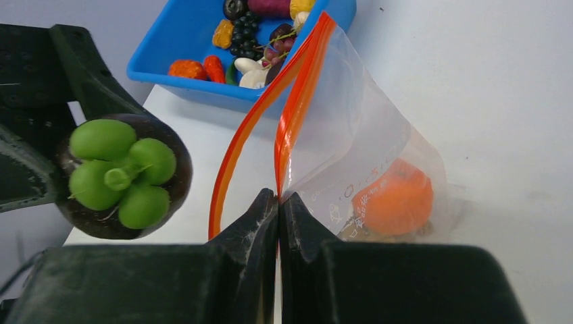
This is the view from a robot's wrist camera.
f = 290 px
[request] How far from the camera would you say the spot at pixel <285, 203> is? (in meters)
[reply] 0.124 meters.
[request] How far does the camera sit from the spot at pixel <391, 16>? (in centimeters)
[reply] The camera is 48.0 centimeters from the spot at pixel <391, 16>.
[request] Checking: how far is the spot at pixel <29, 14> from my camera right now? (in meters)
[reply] Maybe 0.557 meters.
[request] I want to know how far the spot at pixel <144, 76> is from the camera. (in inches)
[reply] 19.7 inches from the camera.
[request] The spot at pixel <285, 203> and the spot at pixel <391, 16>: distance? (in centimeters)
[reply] Approximately 47.4 centimeters.
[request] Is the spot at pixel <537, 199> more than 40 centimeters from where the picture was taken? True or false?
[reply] false
